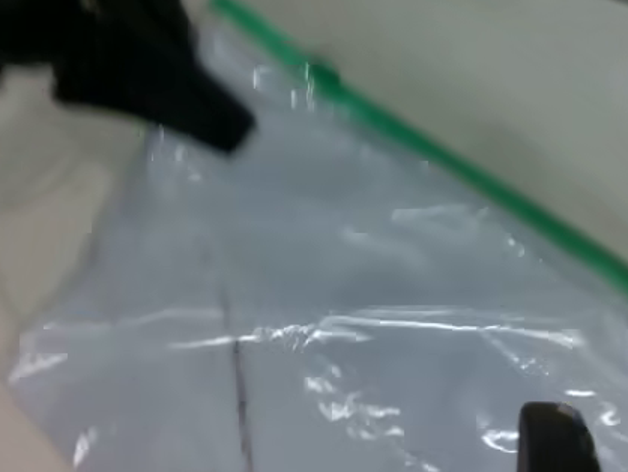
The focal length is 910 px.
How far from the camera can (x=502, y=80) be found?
1.563ft

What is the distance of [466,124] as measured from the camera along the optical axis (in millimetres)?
467

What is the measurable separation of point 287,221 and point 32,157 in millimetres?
183

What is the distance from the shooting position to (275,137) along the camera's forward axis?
490 mm

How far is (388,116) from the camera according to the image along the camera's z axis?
1.567 ft

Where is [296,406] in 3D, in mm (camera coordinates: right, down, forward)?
(-7, 75, 406)

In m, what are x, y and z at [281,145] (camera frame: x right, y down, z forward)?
(-0.017, -0.048, 0.486)

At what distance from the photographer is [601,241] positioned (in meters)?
0.404

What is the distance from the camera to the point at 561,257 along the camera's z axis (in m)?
0.405

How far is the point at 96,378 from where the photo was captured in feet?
1.482

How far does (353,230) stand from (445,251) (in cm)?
4.8

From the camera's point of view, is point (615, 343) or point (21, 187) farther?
point (21, 187)

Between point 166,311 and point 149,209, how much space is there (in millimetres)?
64

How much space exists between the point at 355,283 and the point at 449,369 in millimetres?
64

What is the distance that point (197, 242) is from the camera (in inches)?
18.57

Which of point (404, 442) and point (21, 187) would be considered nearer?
point (404, 442)

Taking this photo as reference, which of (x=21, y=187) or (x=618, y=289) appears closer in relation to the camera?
(x=618, y=289)

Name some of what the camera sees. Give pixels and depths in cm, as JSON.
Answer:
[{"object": "zipper", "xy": [562, 239], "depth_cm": 41.0}]
